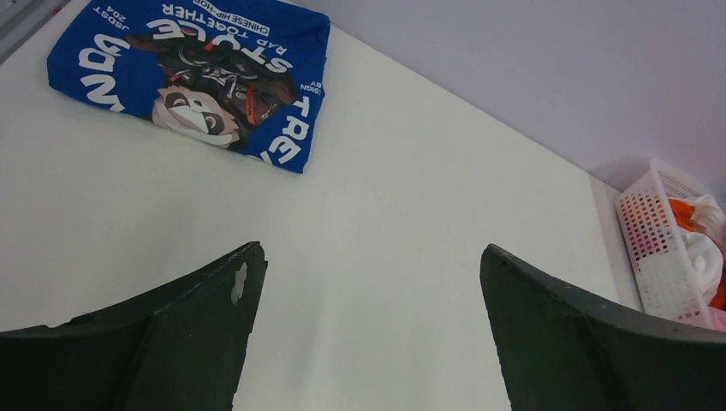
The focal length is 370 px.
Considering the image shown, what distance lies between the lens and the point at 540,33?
0.539 m

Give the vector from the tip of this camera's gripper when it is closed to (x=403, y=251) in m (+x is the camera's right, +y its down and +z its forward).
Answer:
(0.042, 0.037, 0.306)

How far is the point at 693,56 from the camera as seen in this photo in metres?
0.532

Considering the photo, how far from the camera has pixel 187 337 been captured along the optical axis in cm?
8.9

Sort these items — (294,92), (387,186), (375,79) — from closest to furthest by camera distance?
(294,92)
(387,186)
(375,79)

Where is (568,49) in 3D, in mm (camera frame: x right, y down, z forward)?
(301, -235, 552)

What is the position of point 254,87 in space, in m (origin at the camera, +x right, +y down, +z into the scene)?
(-0.129, -0.132, 0.415)

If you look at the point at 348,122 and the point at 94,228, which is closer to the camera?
the point at 94,228

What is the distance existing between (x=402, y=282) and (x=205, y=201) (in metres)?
0.233

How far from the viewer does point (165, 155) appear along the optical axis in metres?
0.369

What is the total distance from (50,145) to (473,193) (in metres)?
0.502

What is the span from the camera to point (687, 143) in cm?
66.3

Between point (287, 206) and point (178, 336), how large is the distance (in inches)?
12.92

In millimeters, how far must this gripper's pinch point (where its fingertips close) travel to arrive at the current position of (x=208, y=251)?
252

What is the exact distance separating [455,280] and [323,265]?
0.181 meters

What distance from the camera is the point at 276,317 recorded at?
35.2cm

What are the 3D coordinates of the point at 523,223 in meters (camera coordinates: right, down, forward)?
(0.247, 0.028, 0.590)

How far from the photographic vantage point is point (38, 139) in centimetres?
32.2

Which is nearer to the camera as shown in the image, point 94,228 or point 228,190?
point 94,228

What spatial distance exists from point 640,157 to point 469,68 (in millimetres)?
397

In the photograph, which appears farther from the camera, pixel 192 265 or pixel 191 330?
pixel 192 265

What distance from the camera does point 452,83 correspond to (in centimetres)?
63.7

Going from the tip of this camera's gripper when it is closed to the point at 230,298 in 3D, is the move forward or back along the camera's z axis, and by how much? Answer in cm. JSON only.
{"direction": "back", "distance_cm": 3.5}

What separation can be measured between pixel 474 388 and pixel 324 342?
0.187 m

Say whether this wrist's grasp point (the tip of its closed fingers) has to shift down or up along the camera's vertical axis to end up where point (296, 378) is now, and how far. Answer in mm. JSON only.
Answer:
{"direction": "down", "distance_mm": 139}

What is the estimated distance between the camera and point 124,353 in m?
0.067

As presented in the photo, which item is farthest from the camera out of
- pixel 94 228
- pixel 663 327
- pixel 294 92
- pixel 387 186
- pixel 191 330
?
pixel 387 186
